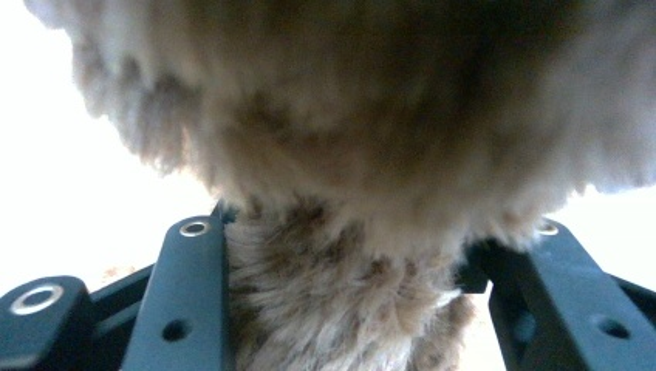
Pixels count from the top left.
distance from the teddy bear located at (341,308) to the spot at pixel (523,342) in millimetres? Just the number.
39
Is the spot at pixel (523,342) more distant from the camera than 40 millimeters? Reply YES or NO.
YES
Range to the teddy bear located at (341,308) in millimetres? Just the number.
70
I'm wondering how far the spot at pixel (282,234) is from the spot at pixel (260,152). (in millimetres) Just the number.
20
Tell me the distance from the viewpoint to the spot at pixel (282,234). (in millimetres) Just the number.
73
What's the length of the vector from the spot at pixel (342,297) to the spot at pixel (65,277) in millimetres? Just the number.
53
